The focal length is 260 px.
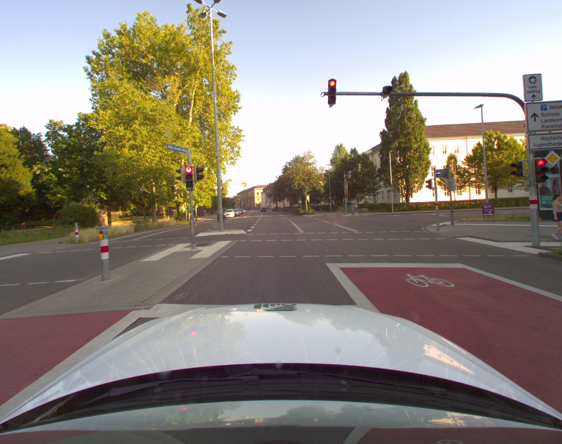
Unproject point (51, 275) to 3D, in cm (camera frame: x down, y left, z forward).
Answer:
(143, 630, 705)

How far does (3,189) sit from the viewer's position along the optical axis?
83.9ft

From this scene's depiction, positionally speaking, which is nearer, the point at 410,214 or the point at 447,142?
the point at 410,214

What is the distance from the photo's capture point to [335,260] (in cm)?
751

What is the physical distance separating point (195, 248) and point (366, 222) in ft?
51.8

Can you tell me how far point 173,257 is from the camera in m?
8.51

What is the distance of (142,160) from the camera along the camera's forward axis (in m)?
24.0

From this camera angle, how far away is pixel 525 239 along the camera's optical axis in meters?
10.6

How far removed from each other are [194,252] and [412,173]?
3753 centimetres

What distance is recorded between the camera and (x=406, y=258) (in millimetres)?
7654

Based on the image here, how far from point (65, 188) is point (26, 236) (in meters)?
24.6

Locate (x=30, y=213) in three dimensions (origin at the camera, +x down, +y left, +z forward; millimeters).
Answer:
(-1493, 44027, 44265)

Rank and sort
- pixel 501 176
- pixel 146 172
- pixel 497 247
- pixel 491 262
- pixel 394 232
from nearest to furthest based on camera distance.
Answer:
pixel 491 262 → pixel 497 247 → pixel 394 232 → pixel 146 172 → pixel 501 176

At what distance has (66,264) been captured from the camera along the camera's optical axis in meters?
8.57

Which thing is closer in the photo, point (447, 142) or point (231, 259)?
point (231, 259)

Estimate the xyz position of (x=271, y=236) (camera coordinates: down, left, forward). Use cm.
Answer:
(73, 53, 1350)

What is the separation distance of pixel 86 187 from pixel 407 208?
4914 cm

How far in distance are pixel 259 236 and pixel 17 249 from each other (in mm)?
13135

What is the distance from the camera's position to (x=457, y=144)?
51829 mm

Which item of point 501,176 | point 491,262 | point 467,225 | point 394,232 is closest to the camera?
point 491,262

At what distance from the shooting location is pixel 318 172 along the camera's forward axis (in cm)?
4330

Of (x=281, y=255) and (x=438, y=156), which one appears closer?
(x=281, y=255)

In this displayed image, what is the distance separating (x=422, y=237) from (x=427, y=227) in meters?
5.34
